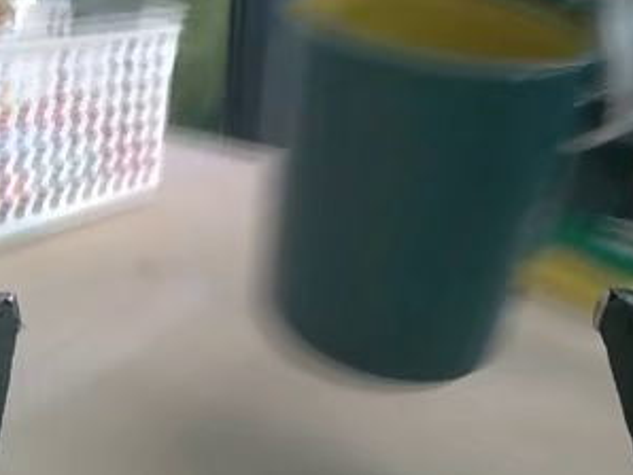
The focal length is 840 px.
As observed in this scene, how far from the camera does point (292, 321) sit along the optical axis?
0.294m

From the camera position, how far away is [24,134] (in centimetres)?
50.9

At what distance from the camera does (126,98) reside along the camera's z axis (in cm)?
58.0

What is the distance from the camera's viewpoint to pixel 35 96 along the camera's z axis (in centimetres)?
50.7

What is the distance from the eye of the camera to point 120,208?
602 millimetres

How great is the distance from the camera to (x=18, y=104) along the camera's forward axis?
0.497m
